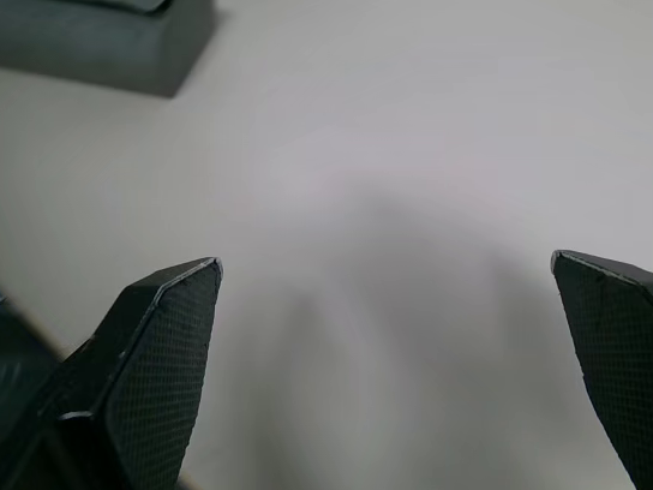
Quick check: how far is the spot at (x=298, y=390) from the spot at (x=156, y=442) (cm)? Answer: 6 centimetres.
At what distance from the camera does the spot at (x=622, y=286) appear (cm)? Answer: 7 centimetres.
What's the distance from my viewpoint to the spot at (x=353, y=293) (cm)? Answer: 15 centimetres.
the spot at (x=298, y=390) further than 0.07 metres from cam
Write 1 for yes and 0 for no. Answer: 1
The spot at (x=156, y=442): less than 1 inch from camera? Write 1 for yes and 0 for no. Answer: 0
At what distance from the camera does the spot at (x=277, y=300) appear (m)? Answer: 0.14 metres.
